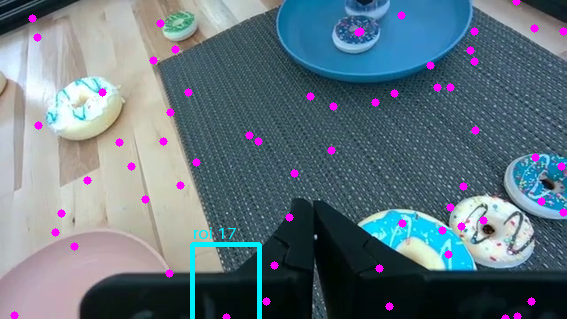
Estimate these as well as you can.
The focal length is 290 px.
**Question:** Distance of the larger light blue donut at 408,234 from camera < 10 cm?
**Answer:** No

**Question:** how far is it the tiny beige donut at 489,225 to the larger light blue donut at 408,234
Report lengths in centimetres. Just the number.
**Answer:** 5.9

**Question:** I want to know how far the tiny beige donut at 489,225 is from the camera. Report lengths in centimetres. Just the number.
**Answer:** 20.0

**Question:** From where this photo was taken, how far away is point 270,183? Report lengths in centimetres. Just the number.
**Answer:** 26.0

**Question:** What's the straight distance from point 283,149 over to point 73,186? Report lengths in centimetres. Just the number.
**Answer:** 22.4

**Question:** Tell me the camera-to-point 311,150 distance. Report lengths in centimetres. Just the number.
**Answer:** 27.1

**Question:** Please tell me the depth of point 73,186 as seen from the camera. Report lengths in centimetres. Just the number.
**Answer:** 30.0

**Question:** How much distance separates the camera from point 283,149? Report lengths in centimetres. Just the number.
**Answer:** 27.7

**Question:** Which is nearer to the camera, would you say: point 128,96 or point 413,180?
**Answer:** point 413,180

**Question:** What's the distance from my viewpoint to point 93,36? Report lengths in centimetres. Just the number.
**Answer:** 45.2

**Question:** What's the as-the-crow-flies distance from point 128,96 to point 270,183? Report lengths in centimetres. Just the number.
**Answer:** 22.9

